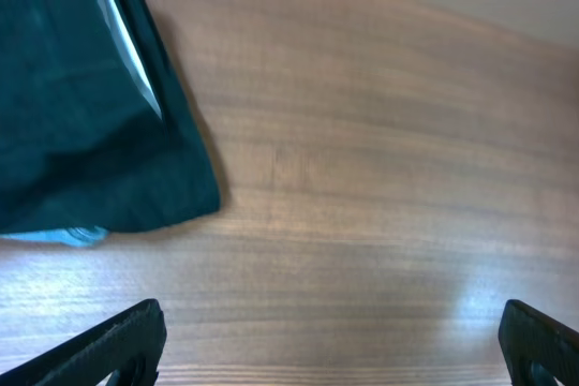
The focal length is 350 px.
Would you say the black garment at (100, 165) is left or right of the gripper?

Left

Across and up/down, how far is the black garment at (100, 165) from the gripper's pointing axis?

Left 187mm, down 28mm

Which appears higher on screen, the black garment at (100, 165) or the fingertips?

The black garment at (100, 165)

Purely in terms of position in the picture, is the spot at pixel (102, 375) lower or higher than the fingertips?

Lower

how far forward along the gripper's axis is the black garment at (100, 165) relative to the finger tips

185mm

